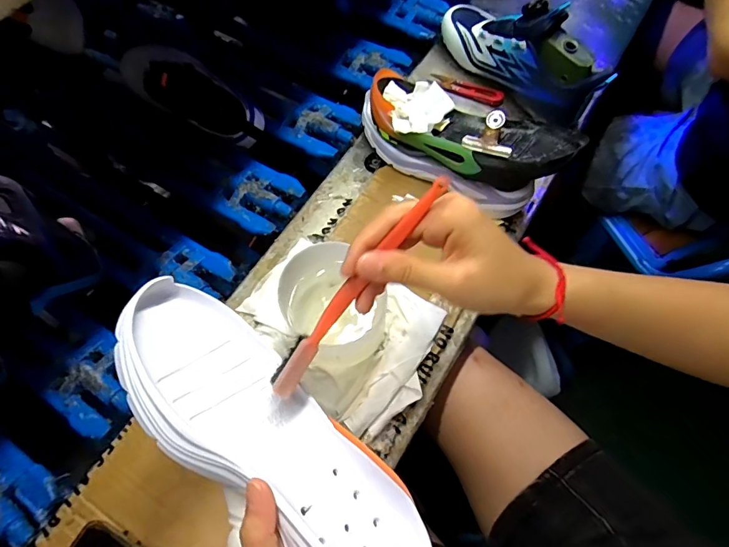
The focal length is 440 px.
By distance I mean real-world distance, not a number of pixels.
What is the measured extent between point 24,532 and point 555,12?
30.13 inches

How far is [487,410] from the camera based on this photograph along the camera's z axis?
455mm

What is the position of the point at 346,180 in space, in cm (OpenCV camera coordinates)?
(-2.3, -11.4, 54.4)

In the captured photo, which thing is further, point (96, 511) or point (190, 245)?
point (190, 245)

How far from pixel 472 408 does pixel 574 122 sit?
1.246 ft

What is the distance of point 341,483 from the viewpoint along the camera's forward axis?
0.290 m

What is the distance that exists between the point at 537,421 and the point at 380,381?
176 mm

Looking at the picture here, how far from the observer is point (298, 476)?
27.8cm

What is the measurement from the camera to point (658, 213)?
739mm

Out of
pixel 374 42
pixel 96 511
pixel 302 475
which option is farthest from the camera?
pixel 374 42

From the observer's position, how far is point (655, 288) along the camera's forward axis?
0.285 metres

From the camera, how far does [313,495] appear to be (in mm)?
274

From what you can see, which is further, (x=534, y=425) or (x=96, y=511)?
(x=534, y=425)

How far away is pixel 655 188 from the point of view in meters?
0.706

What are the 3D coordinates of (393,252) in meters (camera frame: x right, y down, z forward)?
(0.017, -0.012, 0.261)

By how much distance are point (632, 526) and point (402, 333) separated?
278mm

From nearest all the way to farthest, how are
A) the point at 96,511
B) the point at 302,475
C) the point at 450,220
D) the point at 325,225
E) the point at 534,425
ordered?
the point at 450,220 → the point at 302,475 → the point at 96,511 → the point at 534,425 → the point at 325,225

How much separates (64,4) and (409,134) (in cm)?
58.0

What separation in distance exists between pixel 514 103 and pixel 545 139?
144 mm

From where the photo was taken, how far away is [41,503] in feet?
1.420

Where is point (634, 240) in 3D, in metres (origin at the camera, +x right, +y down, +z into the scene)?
(0.467, -0.058, 0.765)

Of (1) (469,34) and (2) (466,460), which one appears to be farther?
(1) (469,34)

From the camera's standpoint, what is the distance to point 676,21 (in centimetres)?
89.8
